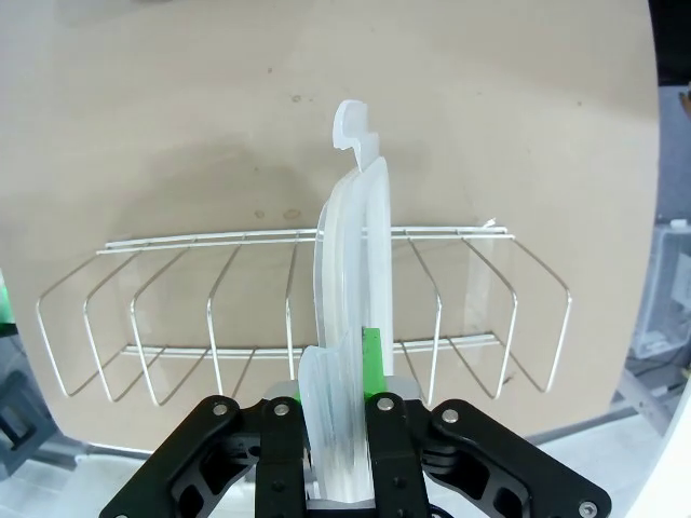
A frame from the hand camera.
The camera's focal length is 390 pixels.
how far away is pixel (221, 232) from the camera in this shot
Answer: 26.2 cm
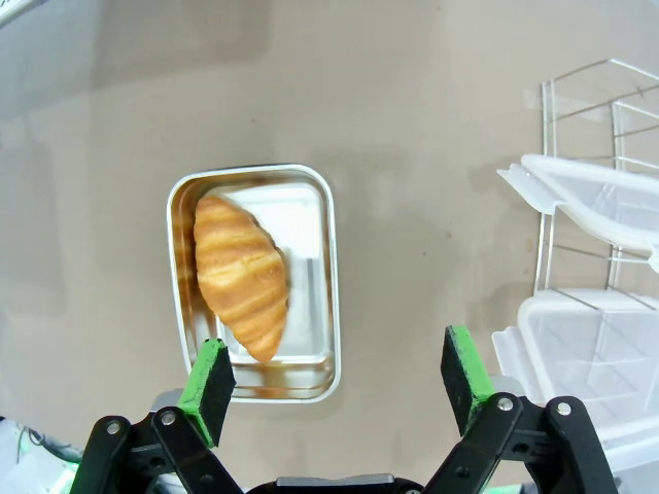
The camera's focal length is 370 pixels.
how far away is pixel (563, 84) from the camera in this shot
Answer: 27.8 cm
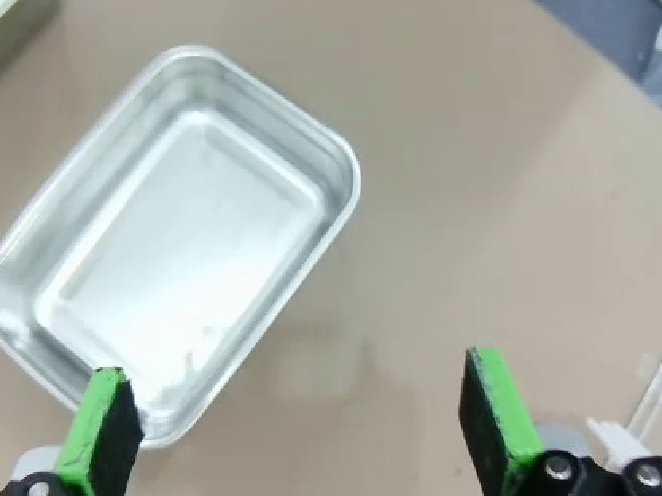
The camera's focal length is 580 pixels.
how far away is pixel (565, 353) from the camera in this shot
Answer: 34.1 cm
